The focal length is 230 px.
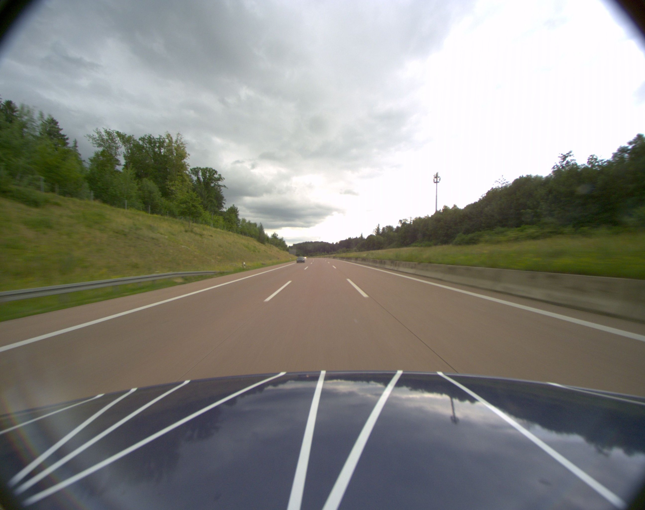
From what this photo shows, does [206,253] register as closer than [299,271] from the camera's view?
No

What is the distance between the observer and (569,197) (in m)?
37.8

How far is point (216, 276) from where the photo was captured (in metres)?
19.5

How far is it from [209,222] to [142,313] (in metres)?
67.4

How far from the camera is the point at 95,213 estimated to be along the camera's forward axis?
23.9 m

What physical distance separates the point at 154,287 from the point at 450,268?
51.6 ft

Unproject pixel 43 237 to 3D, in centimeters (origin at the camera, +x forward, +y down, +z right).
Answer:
(1511, -130, -1873)

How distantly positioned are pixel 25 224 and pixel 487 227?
71541 mm

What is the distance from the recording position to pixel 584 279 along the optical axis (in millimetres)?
5624

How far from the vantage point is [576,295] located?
5602 mm

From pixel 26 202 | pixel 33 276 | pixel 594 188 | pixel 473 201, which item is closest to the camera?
pixel 33 276

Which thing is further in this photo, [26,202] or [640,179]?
[640,179]

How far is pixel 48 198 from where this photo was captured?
20942mm

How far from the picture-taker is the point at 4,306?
6.58 meters

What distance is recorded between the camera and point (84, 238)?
18.0 metres

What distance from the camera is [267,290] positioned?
11016 mm

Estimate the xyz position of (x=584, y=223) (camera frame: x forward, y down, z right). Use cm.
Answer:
(3608, -537, 4153)

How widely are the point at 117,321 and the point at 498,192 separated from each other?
7552cm

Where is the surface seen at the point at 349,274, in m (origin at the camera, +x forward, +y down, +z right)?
(18.01, 1.34, 2.09)

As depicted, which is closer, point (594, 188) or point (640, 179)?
point (640, 179)

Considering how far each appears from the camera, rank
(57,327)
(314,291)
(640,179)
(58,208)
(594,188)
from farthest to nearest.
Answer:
1. (594,188)
2. (640,179)
3. (58,208)
4. (314,291)
5. (57,327)

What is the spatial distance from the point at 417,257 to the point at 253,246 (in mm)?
58302

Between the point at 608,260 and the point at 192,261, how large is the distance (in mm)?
29779
